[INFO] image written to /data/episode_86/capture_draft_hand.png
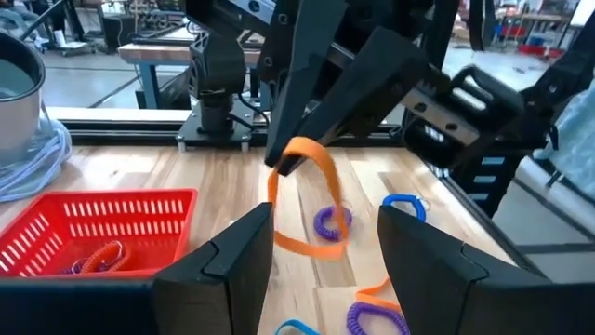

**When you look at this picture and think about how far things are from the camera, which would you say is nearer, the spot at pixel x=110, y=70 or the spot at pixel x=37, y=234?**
The spot at pixel x=37, y=234.

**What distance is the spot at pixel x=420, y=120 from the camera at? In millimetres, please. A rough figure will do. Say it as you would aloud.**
One hundred seventy-nine millimetres.

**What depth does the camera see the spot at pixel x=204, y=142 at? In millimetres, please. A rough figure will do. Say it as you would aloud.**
Five hundred twenty-two millimetres.

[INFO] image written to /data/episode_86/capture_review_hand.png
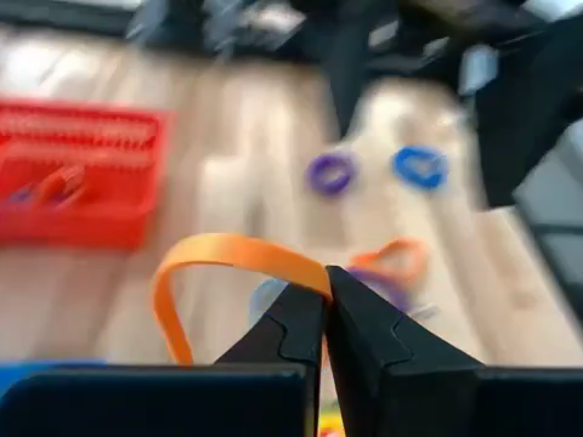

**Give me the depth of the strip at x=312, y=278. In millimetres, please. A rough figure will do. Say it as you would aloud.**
Ninety-two millimetres.

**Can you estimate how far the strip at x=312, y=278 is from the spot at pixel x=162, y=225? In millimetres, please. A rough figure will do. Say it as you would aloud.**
Two hundred fifty-two millimetres.

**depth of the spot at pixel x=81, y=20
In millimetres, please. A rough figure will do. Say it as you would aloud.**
Four hundred ninety-three millimetres.

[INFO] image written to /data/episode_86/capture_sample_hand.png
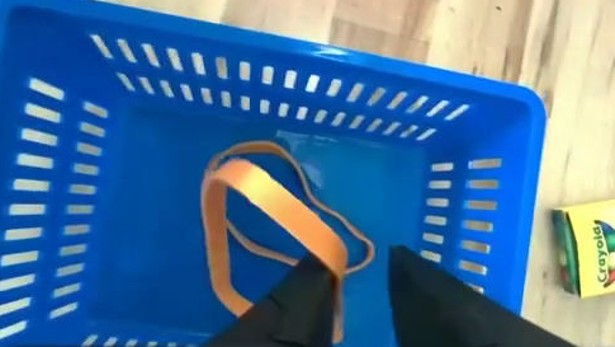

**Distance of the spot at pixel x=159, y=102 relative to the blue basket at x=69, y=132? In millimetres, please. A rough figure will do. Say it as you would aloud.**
Thirty-four millimetres.

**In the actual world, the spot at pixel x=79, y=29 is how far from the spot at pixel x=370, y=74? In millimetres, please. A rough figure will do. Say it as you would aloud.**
Eighty millimetres.

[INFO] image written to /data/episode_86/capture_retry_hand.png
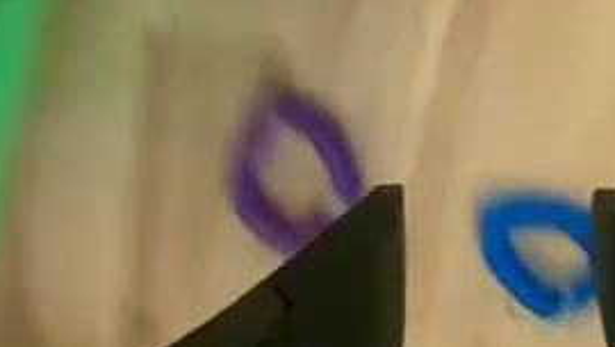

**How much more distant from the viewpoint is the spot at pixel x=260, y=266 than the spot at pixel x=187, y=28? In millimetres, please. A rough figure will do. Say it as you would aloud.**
Thirty-nine millimetres.

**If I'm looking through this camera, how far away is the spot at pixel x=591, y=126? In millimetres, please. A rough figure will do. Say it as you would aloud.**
Two hundred thirty-two millimetres.

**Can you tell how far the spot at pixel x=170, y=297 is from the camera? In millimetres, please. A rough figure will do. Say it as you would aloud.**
Two hundred seventy-three millimetres.

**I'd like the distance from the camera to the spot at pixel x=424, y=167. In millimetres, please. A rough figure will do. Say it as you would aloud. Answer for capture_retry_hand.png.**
Two hundred forty-three millimetres.

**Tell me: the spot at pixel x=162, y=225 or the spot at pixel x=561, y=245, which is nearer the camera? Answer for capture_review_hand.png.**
The spot at pixel x=162, y=225.

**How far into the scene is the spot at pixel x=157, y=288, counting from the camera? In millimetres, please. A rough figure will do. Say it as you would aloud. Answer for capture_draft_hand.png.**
Thirty-six millimetres.

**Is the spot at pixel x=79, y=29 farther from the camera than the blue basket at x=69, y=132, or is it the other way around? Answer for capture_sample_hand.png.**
The blue basket at x=69, y=132.

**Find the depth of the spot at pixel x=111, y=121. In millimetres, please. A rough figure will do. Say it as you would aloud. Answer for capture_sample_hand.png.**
One hundred fifty-five millimetres.

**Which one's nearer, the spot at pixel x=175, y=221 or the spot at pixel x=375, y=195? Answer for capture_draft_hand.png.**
The spot at pixel x=175, y=221.

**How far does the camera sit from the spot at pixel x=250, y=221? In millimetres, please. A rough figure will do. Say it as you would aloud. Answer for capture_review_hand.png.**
Three hundred thirty-eight millimetres.

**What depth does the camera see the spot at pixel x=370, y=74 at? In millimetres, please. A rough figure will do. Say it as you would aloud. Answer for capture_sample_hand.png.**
One hundred nineteen millimetres.

